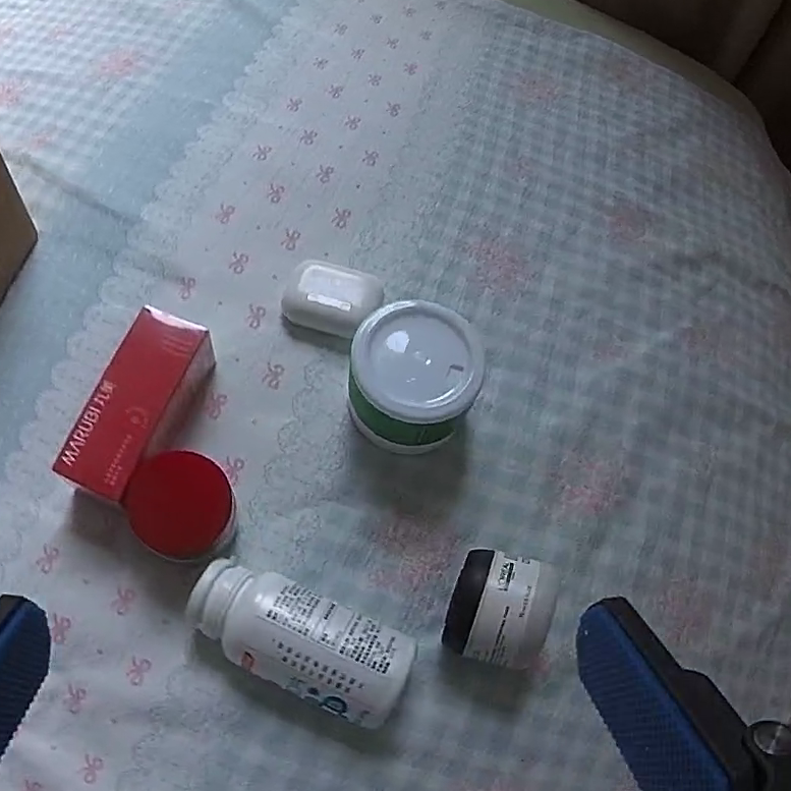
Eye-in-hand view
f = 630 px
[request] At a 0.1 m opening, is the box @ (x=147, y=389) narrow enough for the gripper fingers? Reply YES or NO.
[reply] YES.
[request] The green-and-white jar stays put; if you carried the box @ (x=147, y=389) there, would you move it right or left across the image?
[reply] Right.
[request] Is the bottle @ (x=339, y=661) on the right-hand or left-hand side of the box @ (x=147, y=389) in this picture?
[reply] Right.
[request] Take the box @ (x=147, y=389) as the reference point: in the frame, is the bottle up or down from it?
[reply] Down.
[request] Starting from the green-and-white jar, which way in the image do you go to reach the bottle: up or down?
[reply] Down.
